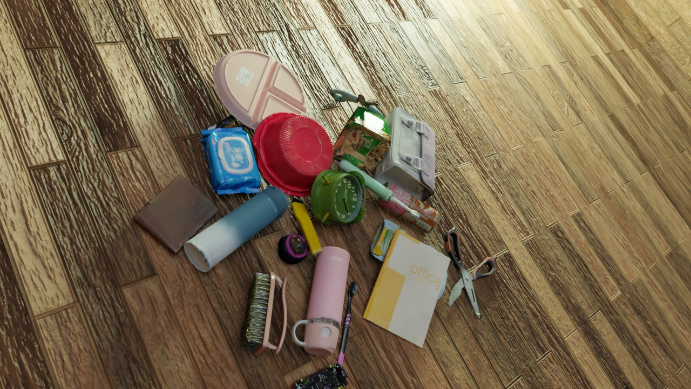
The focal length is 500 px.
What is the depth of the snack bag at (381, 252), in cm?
109.1
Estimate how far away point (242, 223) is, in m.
0.892
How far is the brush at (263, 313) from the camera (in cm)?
87.4
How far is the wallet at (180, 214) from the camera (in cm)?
90.0
